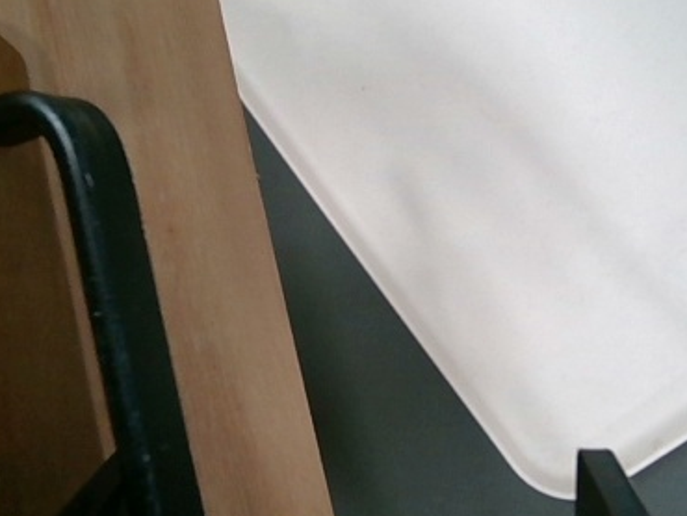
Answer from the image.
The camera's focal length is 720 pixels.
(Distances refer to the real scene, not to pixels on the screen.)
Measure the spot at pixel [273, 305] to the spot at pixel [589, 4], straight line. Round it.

9 inches

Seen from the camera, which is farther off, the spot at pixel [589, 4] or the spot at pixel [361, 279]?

The spot at pixel [361, 279]

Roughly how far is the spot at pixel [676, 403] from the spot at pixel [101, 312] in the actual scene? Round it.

12 inches

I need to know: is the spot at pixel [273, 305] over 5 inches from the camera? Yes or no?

Yes

